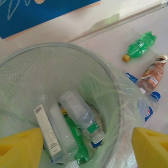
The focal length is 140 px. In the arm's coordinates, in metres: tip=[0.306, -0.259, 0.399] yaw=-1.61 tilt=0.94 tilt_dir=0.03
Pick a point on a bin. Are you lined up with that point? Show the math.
Bin: at (25, 59)
Where the gripper would land if lowered straight down: (98, 151)
Gap right in the image ≈ -0.138 m
Gap up in the image ≈ 0.165 m
Image right, in the arm's axes = (cos(yaw), sin(yaw)) = (cos(-1.61), sin(-1.61)) = (-0.039, -0.999)
Image up, in the arm's axes = (-sin(yaw), cos(yaw)) = (0.999, -0.039)
Move = gap right × image right + gap up × image up = -0.138 × (-0.039, -0.999) + 0.165 × (0.999, -0.039) = (0.170, 0.131) m
Goal = tip + move = (0.306, -0.259) + (0.170, 0.131) = (0.476, -0.128) m
Distance to move = √(0.170² + 0.131²) = 0.215 m
Lined up (within 0.02 m)? 0.215 ≥ 0.02, so no
